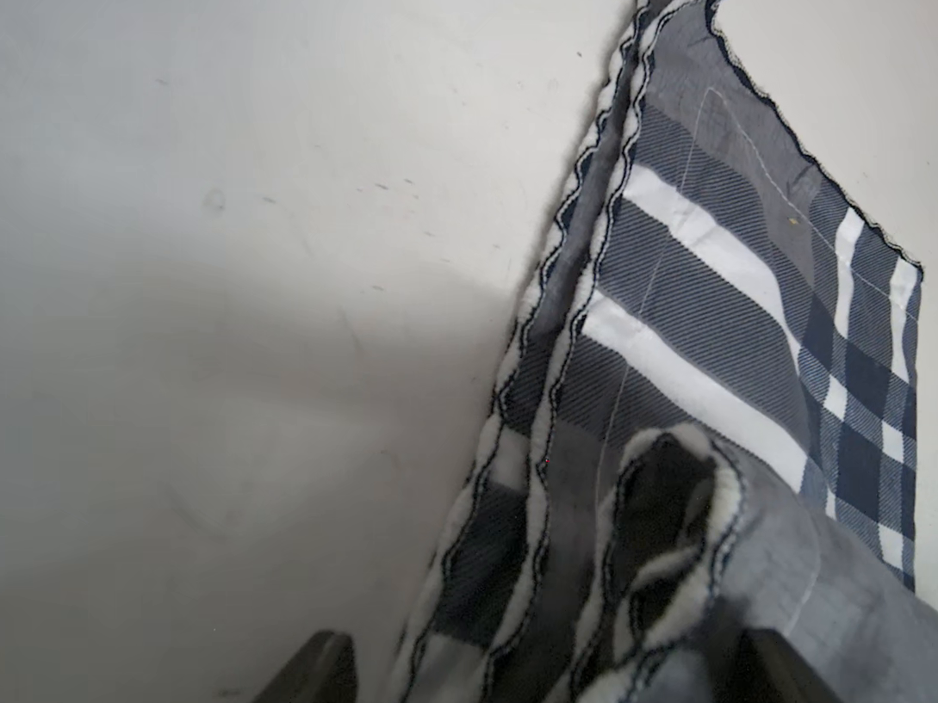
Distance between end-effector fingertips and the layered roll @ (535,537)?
2.9 centimeters.
